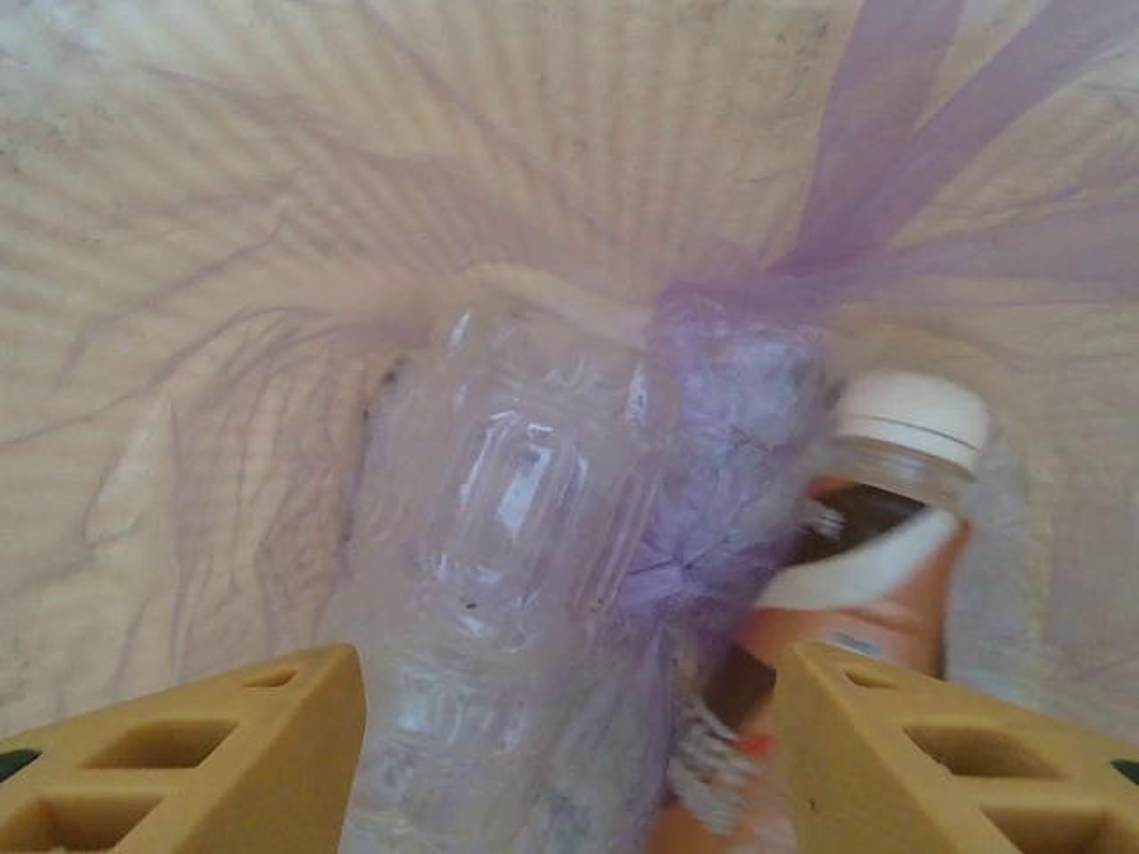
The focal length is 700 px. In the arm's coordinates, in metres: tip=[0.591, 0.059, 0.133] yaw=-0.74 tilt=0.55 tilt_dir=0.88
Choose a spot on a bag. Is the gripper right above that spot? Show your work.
Bag: pixel (234, 267)
Going straight down, the gripper lands at: (583, 578)
Error right in the picture ≈ -0.056 m
Error up in the picture ≈ 0.061 m
Picture right, in the arm's axes = (cos(yaw), sin(yaw)) = (cos(-0.74), sin(-0.74)) = (0.738, -0.674)
Picture up, in the arm's axes = (-sin(yaw), cos(yaw)) = (0.674, 0.738)
Move = error right × picture right + error up × picture up = -0.056 × (0.738, -0.674) + 0.061 × (0.674, 0.738) = (0.000, 0.083) m
New position = tip + move = (0.591, 0.059) + (0.000, 0.083) = (0.591, 0.142) m
Length of the move = √(0.000² + 0.083²) = 0.083 m
Lined up (within 0.02 m)? 0.083 ≥ 0.02, so no
